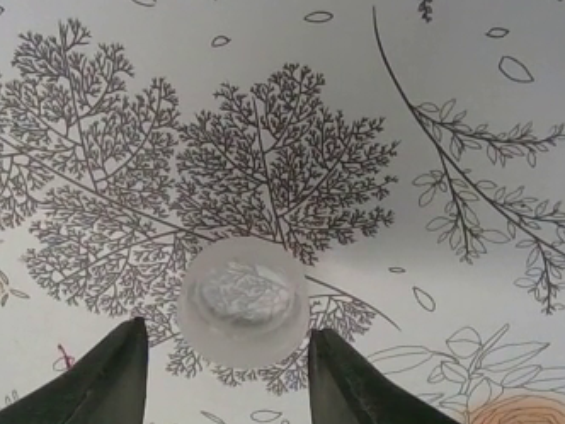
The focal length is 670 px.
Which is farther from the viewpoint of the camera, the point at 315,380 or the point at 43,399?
the point at 315,380

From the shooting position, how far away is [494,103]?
15.2cm

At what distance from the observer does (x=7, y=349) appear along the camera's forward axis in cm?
18.2

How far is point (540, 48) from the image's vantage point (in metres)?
0.15

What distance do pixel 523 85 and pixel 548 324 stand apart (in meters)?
0.06

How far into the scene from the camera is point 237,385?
7.32 inches

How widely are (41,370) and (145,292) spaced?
0.140 ft

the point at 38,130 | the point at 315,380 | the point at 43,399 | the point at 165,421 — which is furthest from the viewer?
the point at 165,421

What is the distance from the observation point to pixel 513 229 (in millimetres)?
164

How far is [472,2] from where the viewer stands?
0.469 feet

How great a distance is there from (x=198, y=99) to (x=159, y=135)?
0.01 metres

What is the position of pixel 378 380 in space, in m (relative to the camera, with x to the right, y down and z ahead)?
(0.015, 0.027, 0.107)

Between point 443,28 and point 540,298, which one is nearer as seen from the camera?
point 443,28

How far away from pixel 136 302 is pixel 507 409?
0.350 feet

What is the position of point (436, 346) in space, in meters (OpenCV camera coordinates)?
(0.041, 0.036, 0.179)

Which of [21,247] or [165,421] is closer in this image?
[21,247]

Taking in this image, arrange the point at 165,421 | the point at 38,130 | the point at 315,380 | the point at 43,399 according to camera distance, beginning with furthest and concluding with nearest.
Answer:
the point at 165,421 > the point at 38,130 > the point at 315,380 > the point at 43,399

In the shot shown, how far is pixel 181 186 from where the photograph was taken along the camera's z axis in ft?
0.53

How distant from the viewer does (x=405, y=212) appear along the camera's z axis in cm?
16.3

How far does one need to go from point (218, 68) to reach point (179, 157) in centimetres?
2.3

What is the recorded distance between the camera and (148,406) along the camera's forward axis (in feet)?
0.62

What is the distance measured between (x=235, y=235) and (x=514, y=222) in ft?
0.22

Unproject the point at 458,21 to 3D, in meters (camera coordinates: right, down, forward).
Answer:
(0.036, -0.040, 0.145)
